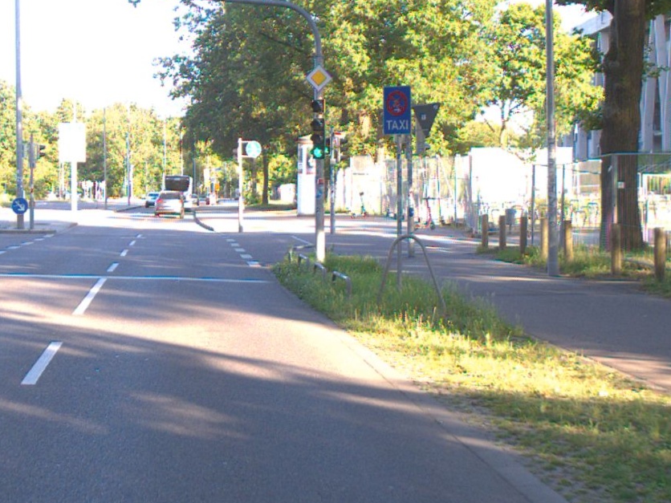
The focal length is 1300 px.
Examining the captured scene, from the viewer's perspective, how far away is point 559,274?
2297cm

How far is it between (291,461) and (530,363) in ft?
15.6

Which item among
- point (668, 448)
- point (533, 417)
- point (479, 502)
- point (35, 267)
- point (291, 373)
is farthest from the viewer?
point (35, 267)

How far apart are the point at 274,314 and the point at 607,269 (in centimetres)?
781

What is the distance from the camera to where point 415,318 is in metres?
15.3

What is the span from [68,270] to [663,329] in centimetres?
1291

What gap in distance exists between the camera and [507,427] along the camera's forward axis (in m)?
8.96

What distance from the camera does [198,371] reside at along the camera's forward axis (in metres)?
11.3

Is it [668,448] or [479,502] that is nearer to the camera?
[479,502]

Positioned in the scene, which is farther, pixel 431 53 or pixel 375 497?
pixel 431 53

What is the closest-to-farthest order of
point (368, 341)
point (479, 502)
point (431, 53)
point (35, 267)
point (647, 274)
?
point (479, 502), point (368, 341), point (647, 274), point (35, 267), point (431, 53)

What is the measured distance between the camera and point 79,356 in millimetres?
11920

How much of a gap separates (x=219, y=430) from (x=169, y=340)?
5.03 m

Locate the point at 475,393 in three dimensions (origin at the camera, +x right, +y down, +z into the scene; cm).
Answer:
(108, 106, 1039)

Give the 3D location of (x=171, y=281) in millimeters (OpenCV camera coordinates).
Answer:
(-2824, 496, 22209)

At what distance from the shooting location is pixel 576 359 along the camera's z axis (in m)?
12.3

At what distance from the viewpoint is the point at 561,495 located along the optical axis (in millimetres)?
7048

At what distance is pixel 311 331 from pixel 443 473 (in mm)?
7596

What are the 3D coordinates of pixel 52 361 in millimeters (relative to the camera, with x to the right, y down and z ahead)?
(-2594, 965, 11748)

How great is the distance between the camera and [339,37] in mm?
74412

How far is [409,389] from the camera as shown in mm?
10699

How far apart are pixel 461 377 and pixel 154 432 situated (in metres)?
3.70

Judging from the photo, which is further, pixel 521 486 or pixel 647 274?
pixel 647 274
